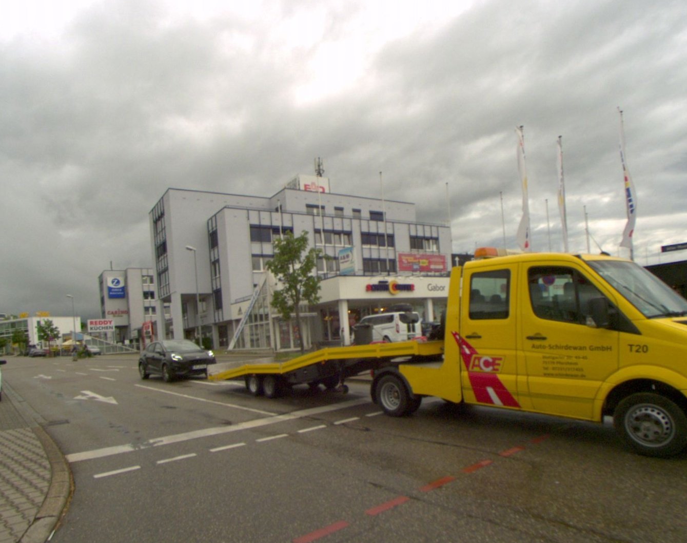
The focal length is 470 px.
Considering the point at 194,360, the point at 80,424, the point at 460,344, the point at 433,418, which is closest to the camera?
the point at 460,344

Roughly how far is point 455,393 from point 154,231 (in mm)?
54806

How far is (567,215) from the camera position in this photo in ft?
78.0

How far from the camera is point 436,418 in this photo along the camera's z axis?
24.6ft

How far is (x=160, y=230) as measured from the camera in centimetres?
5339

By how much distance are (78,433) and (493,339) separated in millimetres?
7334

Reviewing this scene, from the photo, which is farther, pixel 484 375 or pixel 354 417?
pixel 354 417

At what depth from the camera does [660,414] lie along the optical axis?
461 cm

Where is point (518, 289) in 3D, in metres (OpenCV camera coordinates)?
(2.84, 0.32, 7.68)

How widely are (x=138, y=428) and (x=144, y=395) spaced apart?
5.32m

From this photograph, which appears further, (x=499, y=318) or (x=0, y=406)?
(x=0, y=406)

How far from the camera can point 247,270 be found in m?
46.4

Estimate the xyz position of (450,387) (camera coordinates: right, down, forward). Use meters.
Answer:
(1.50, 1.62, 6.41)

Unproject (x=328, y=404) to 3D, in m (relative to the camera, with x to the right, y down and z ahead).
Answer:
(-0.31, 2.75, 9.35)

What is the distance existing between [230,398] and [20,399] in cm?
831

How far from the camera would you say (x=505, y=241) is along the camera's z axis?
132ft

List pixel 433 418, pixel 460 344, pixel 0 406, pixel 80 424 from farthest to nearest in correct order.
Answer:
pixel 0 406
pixel 80 424
pixel 433 418
pixel 460 344

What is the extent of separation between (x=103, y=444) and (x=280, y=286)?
23.2 metres

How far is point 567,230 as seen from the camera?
76.2ft

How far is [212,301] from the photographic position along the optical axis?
165 feet

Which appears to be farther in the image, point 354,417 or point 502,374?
point 354,417

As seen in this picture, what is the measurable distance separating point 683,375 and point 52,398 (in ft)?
53.0

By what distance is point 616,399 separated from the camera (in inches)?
194
